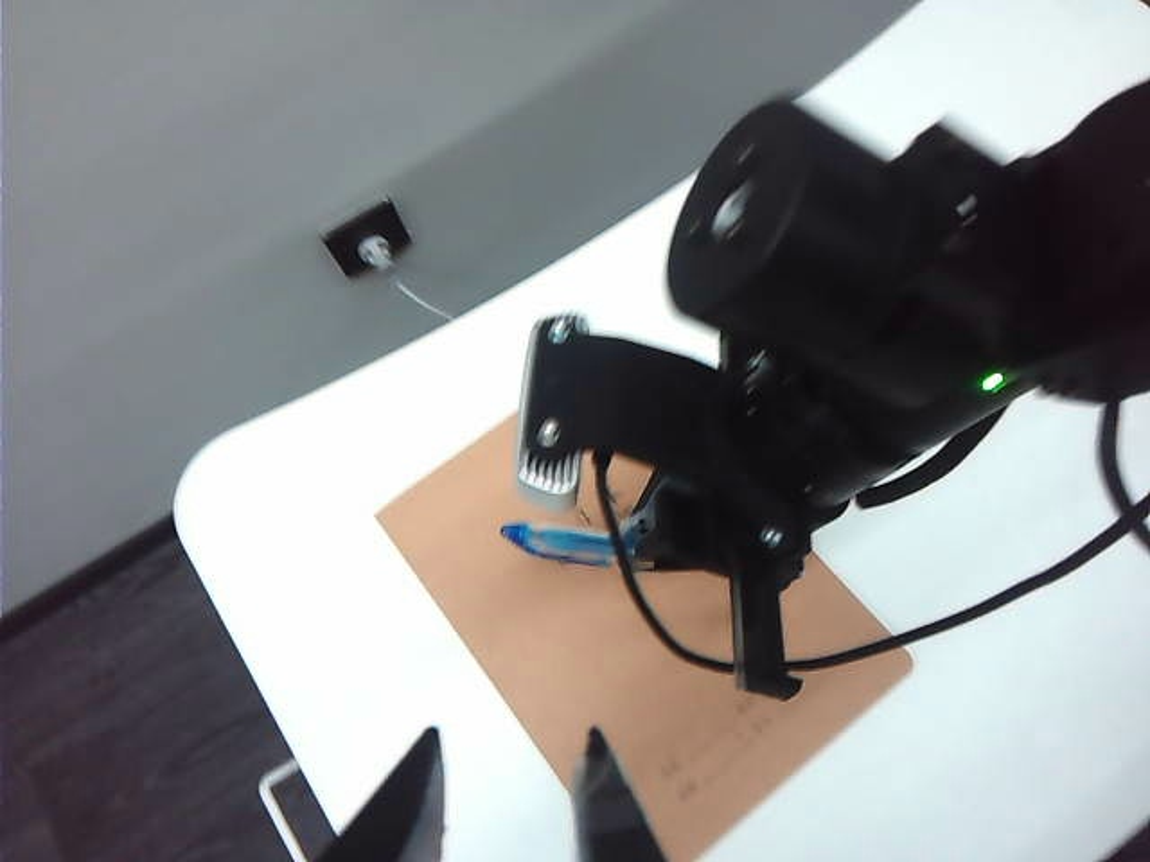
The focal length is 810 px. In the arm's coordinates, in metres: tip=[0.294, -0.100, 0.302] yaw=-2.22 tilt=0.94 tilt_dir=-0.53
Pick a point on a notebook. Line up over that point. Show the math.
Notebook: at (541, 636)
Where the gripper would land: (669, 795)
Offset right in the picture ≈ -0.067 m
Offset up in the picture ≈ 0.077 m
Picture right, in the arm's axes = (cos(yaw), sin(yaw)) = (cos(-2.22), sin(-2.22)) = (-0.605, -0.797)
Picture up, in the arm's axes = (-sin(yaw), cos(yaw)) = (0.797, -0.605)
Move = offset right × picture right + offset up × picture up = -0.067 × (-0.605, -0.797) + 0.077 × (0.797, -0.605) = (0.102, 0.007) m
Target = tip + move = (0.294, -0.100) + (0.102, 0.007) = (0.396, -0.093) m
Distance to move = √(0.102² + 0.007²) = 0.102 m
Already lined up (within 0.02 m)? 0.102 ≥ 0.02, so no
